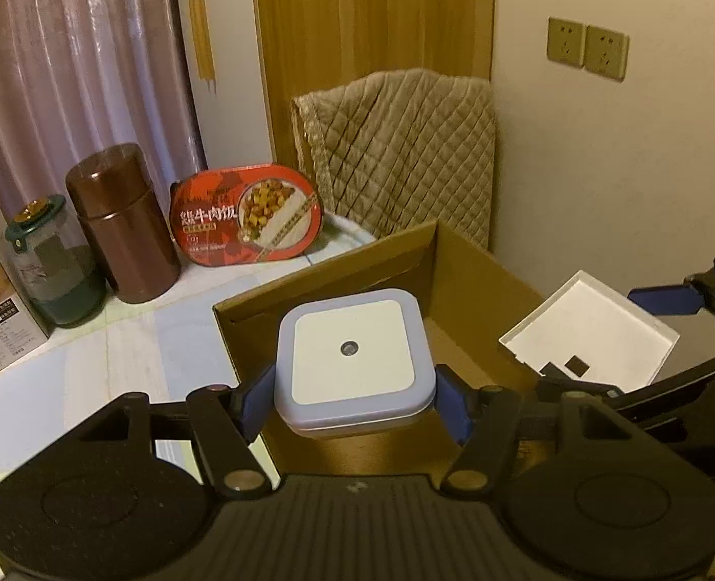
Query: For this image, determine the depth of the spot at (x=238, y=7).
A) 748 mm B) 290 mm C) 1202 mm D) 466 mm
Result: D) 466 mm
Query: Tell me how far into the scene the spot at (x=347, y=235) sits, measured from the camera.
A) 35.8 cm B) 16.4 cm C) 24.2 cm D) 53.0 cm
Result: D) 53.0 cm
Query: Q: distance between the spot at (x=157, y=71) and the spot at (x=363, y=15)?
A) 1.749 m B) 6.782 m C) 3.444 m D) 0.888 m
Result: D) 0.888 m
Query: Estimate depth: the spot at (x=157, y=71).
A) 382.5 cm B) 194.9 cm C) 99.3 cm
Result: C) 99.3 cm
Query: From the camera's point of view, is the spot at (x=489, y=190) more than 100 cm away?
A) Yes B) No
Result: B) No
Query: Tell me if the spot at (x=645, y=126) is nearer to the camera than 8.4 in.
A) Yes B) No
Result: B) No
